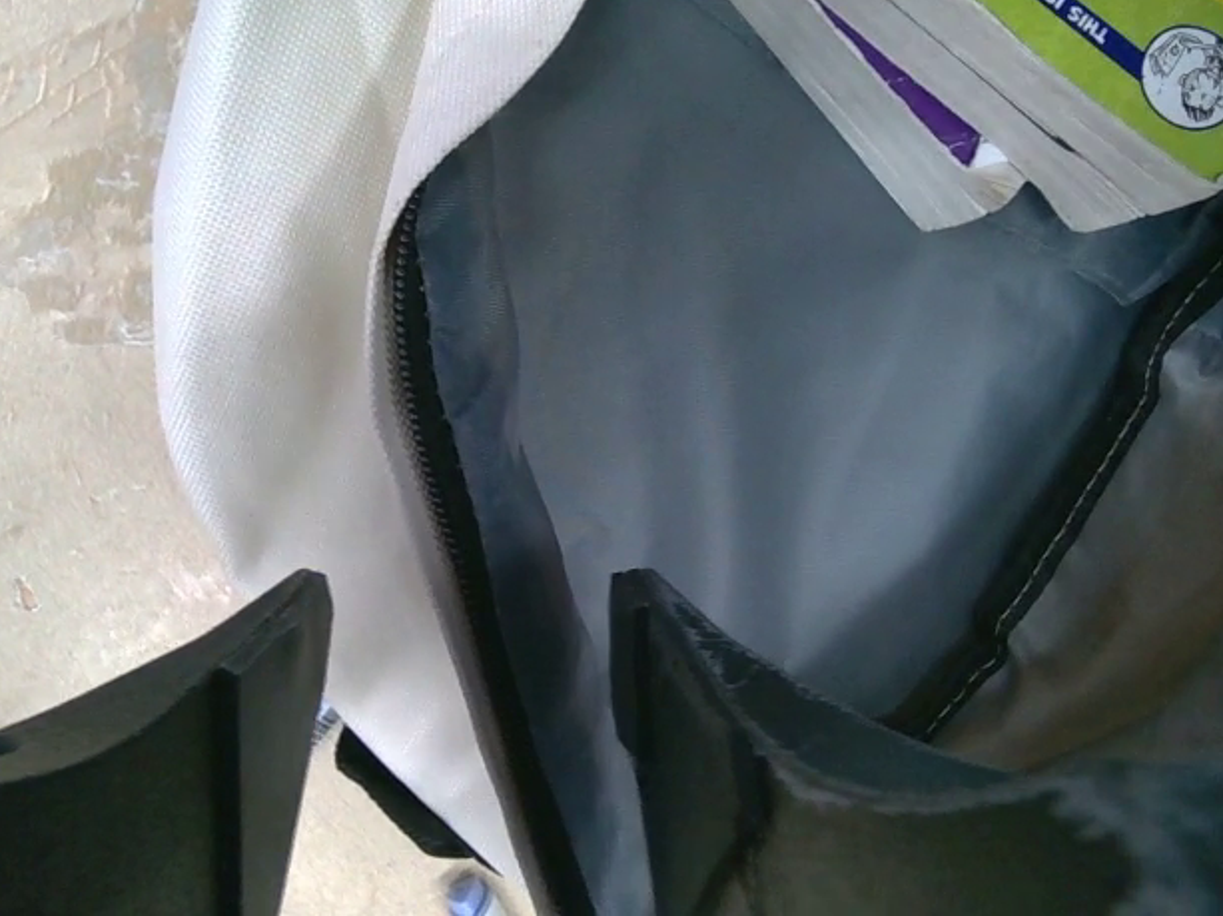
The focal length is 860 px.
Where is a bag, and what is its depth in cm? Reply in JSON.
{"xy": [573, 342], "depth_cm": 23.4}
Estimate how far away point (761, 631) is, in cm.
24.6
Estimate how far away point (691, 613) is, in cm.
12.1
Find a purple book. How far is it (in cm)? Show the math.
Location: (956, 136)
Edge pixels: (839, 17), (974, 152)
Size in pixels = √((974 − 839)² + (152 − 17)²) = 191 px
True size ≈ 4.8 cm
Depth = focal length × true size ÷ size in pixels = 860 × 4.8 ÷ 191 = 21.6 cm
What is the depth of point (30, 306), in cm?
21.5
